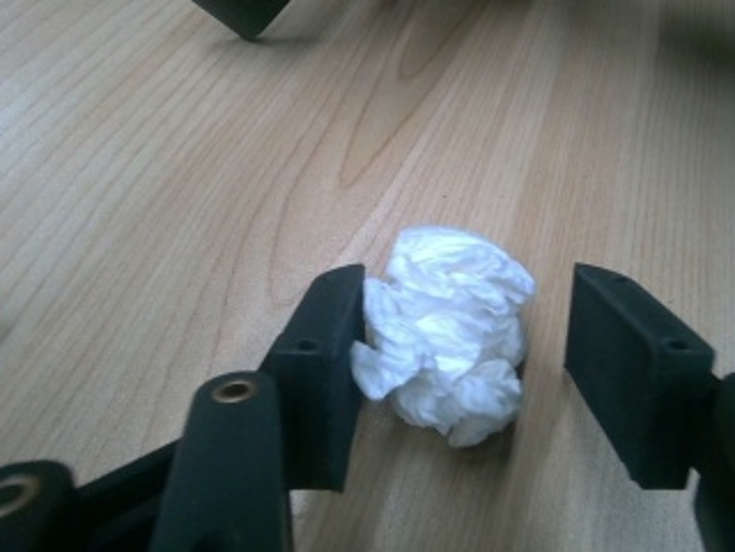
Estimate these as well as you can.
Looking at this photo, what's the depth of the surface at x=3, y=373?
10.7 cm
Relative to the camera, is the surface at x=375, y=408 nearer than the surface at x=681, y=49? Answer yes or no.
yes
Find the real distance, not the image one, between the surface at x=3, y=373 and the surface at x=681, y=49.
22.6 cm
What's the distance to the surface at x=467, y=502 from the camera position?
9.3 cm
Does the surface at x=715, y=389 appear closer to the camera than the surface at x=104, y=143 in this picture? Answer yes or no.
yes
Report the depth value at the surface at x=391, y=366.
7.6 cm
Please give distance of the surface at x=467, y=502 from the surface at x=375, y=408.
2.5 cm
I'd like to know the distance between the surface at x=715, y=389 and the surface at x=391, y=366.
4.5 cm
